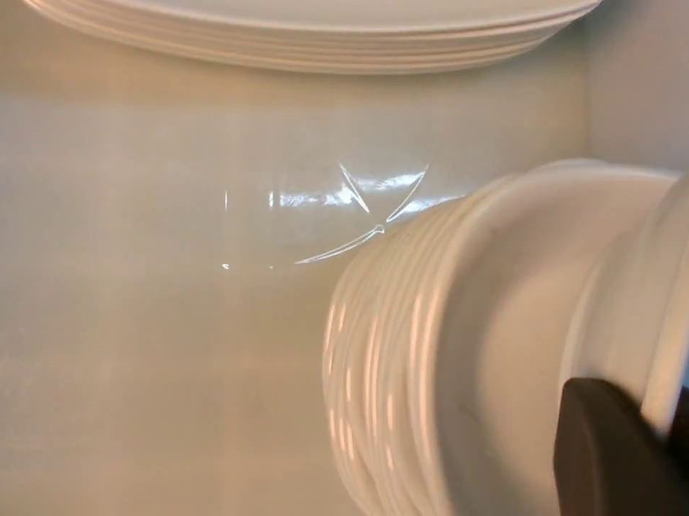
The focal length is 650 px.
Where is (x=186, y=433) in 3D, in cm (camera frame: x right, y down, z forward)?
(-6.4, 7.1, 26.4)

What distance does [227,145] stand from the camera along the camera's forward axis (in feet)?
0.92

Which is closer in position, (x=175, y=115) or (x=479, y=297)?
(x=479, y=297)

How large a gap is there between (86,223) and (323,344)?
0.355ft

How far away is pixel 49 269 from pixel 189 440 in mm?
87

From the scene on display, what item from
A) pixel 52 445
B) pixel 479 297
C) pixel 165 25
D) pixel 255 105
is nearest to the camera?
pixel 479 297

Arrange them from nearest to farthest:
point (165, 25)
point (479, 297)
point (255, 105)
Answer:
point (479, 297)
point (165, 25)
point (255, 105)

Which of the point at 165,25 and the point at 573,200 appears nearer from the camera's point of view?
the point at 573,200

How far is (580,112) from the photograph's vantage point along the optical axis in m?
0.33

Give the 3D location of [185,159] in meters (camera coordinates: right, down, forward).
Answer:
(-0.067, -0.042, 0.276)

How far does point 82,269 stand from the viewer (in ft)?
0.85

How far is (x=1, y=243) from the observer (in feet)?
0.83

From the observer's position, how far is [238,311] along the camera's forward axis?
275 millimetres

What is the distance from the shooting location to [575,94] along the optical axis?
0.33 metres

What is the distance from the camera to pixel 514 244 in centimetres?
18.3

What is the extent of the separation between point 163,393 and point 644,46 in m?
0.26

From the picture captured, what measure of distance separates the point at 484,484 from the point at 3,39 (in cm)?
24.2

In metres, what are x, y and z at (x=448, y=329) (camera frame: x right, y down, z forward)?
(0.028, 0.019, 0.174)

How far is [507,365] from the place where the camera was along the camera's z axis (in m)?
0.19

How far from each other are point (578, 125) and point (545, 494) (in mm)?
204

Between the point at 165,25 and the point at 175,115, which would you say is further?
the point at 175,115

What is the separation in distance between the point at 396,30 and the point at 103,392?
177mm

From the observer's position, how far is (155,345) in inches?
10.43
